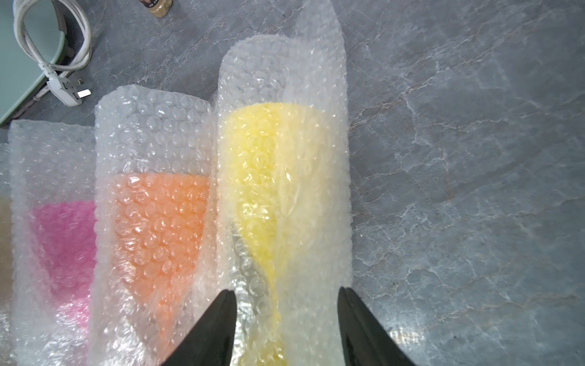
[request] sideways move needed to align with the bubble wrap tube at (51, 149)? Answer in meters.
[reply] 0.207 meters to the left.
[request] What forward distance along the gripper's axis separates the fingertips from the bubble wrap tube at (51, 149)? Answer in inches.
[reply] 4.2 inches.
